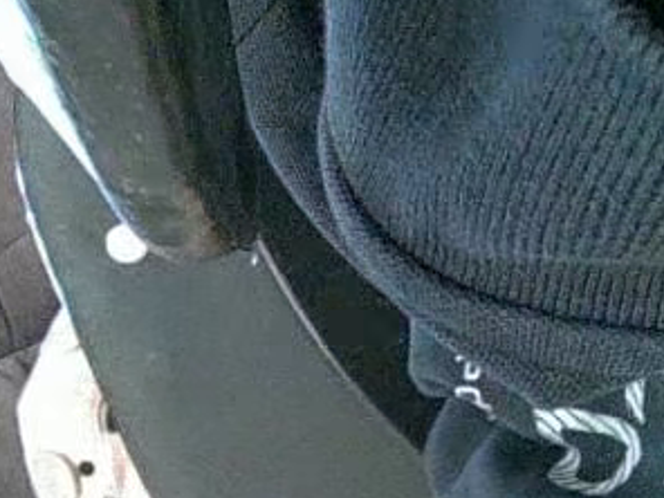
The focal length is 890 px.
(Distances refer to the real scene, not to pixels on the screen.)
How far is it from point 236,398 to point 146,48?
0.34m

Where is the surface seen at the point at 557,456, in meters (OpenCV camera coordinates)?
(0.053, 0.049, 0.205)

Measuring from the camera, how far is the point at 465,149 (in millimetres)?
73

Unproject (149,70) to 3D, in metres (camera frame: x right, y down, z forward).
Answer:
(-0.013, -0.013, 0.065)

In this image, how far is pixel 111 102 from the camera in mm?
68

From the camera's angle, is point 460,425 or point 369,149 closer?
point 369,149

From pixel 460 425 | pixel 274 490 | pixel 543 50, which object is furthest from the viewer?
pixel 274 490

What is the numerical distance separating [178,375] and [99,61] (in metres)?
0.35

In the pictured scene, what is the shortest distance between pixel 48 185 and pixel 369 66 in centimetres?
35.8

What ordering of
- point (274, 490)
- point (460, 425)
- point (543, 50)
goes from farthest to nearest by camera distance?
point (274, 490)
point (460, 425)
point (543, 50)

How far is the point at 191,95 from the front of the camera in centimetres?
6.9

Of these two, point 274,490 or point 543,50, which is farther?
point 274,490

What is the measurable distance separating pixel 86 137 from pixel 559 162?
0.122ft

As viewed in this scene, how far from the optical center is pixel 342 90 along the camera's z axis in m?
0.08

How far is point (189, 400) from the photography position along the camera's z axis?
0.41 m

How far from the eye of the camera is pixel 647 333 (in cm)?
7.7

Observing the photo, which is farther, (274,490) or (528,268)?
(274,490)

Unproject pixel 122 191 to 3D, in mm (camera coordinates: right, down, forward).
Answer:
(-18, -5, 79)

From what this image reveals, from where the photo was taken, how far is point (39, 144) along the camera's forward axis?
0.41 metres

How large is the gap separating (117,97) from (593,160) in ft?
0.12

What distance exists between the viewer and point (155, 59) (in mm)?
64

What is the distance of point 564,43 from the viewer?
63 millimetres
